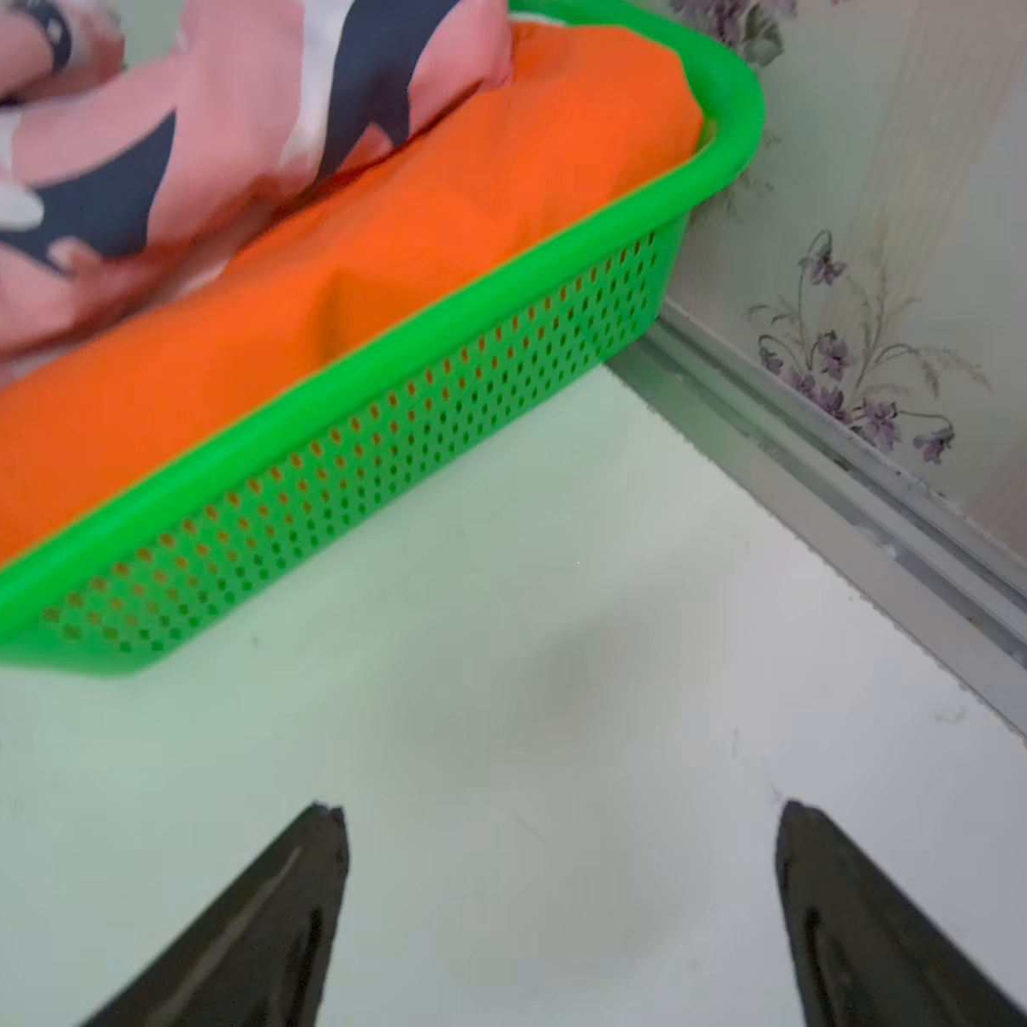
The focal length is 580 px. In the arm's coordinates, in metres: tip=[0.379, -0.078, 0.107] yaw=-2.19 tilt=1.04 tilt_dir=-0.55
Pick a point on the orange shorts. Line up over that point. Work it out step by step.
Orange shorts: at (256, 357)
Going straight down, the gripper lands at: (585, 873)
Offset right in the picture: about -0.096 m
Offset up in the picture: about 0.128 m
Picture right, in the arm's axes = (cos(yaw), sin(yaw)) = (cos(-2.19), sin(-2.19)) = (-0.580, -0.814)
Picture up, in the arm's axes = (-sin(yaw), cos(yaw)) = (0.814, -0.580)
Move = offset right * picture right + offset up * picture up = -0.096 * (-0.580, -0.814) + 0.128 * (0.814, -0.580) = (0.160, 0.004) m
Goal = tip + move = (0.379, -0.078) + (0.160, 0.004) = (0.539, -0.074) m
Length of the move = sqrt(0.160^2 + 0.004^2) = 0.160 m
Lined up already (within 0.02 m)? 0.160 >= 0.02, so no
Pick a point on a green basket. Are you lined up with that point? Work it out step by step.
Green basket: at (346, 498)
Going straight down, the gripper lands at: (585, 873)
Offset right in the picture: about -0.087 m
Offset up in the picture: about 0.115 m
Picture right, in the arm's axes = (cos(yaw), sin(yaw)) = (cos(-2.19), sin(-2.19)) = (-0.580, -0.814)
Picture up, in the arm's axes = (-sin(yaw), cos(yaw)) = (0.814, -0.580)
Move = offset right * picture right + offset up * picture up = -0.087 * (-0.580, -0.814) + 0.115 * (0.814, -0.580) = (0.144, 0.004) m
Goal = tip + move = (0.379, -0.078) + (0.144, 0.004) = (0.523, -0.074) m
Length of the move = sqrt(0.144^2 + 0.004^2) = 0.144 m
Lined up (within 0.02 m)? 0.144 >= 0.02, so no
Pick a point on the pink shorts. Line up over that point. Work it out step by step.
Pink shorts: at (80, 203)
Going straight down, the gripper lands at: (585, 873)
Offset right in the picture: about -0.144 m
Offset up in the picture: about 0.161 m
Picture right, in the arm's axes = (cos(yaw), sin(yaw)) = (cos(-2.19), sin(-2.19)) = (-0.580, -0.814)
Picture up, in the arm's axes = (-sin(yaw), cos(yaw)) = (0.814, -0.580)
Move = offset right * picture right + offset up * picture up = -0.144 * (-0.580, -0.814) + 0.161 * (0.814, -0.580) = (0.215, 0.024) m
Goal = tip + move = (0.379, -0.078) + (0.215, 0.024) = (0.594, -0.054) m
Length of the move = sqrt(0.215^2 + 0.024^2) = 0.216 m
Lined up already (within 0.02 m)? 0.216 >= 0.02, so no
